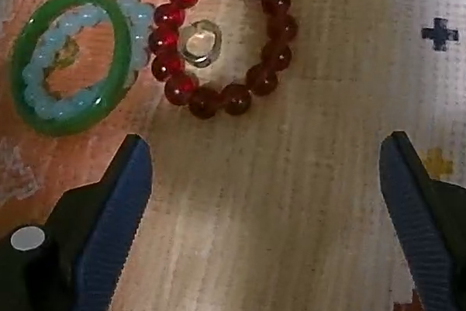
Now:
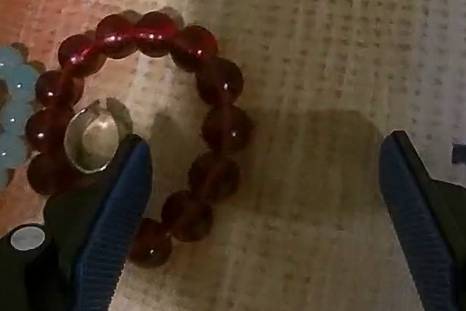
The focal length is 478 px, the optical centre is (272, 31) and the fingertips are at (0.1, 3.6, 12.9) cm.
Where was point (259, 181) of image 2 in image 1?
[303, 58]
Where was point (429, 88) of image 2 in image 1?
out of view
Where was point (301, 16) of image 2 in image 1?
out of view
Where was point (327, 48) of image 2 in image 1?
out of view
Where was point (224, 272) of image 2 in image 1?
[286, 112]
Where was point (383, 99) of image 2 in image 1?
[374, 2]
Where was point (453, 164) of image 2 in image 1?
[422, 38]
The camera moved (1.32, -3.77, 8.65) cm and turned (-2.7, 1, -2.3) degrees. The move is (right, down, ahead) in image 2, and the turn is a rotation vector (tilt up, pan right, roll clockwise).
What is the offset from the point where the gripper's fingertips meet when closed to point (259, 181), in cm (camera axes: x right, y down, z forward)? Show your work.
Same point in image 1: (303, 58)
Lens distortion: small
With the camera's turn undone = (303, 58) rotated by (2.7, -1, 2.3) degrees = (294, 36)
Parallax in y = 36 - 181 = -145 px
Pixels from centre = 36 - 31 = 5 px
Depth = (focal length · move down - pixels from centre · move ahead) / parallax = (478 · (-3.77) - 5 · 8.65) / (-145) = (-1802.06 - 43.25) / (-145) = -1845.31 / (-145) = 12.7 cm
Right of the camera = (x - centre x) · depth / focal length = (259 - 272) · 12.7 / 478 = -0.3 cm
Down from the camera = (y - centre y) · depth / focal length = (181 - 31) · 12.7 / 478 = 4.0 cm
From the fingertips = (right, down, depth) - fingertips = (-0.3, 4.0, 12.7) - (0.1, 3.6, 12.9) = (-0.4, 0.4, -0.2) cm
Between the fingers? yes
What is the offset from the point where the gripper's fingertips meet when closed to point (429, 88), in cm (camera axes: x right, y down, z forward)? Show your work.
Same point in image 1: out of view, so can't triangulate
Depth ≈ 12.4 cm
Right of the camera ≈ 4.2 cm
Down from the camera ≈ 1.6 cm
From the fingertips = (right, down, depth) - fingertips = (4.2, 1.6, 12.4) - (0.1, 3.6, 12.9) = (4.1, -2.0, -0.5) cm
Between the fingers? no
